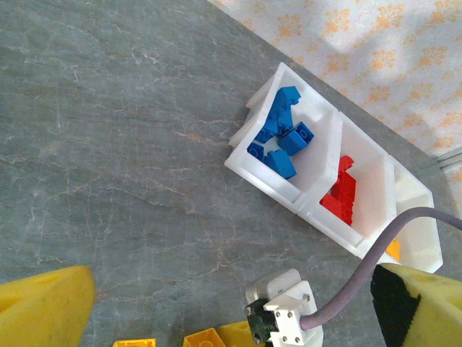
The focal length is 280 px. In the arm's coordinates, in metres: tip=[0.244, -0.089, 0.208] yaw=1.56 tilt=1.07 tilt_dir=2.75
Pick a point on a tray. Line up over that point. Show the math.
Tray: pixel (274, 189)
Spot straight below the gripper: (104, 309)
Gap right in the picture ≈ 0.172 m
Gap up in the picture ≈ 0.142 m
Picture right, in the arm's axes = (cos(yaw), sin(yaw)) = (cos(1.56), sin(1.56)) = (0.011, 1.000)
Picture up, in the arm's axes = (-sin(yaw), cos(yaw)) = (-1.000, 0.011)
Move = gap right × picture right + gap up × picture up = 0.172 × (0.011, 1.000) + 0.142 × (-1.000, 0.011) = (-0.140, 0.174) m
Target = tip + move = (0.244, -0.089) + (-0.140, 0.174) = (0.104, 0.085) m
Distance to move = √((-0.140)² + 0.174²) = 0.223 m
Lined up already (within 0.02 m)? 0.223 ≥ 0.02, so no
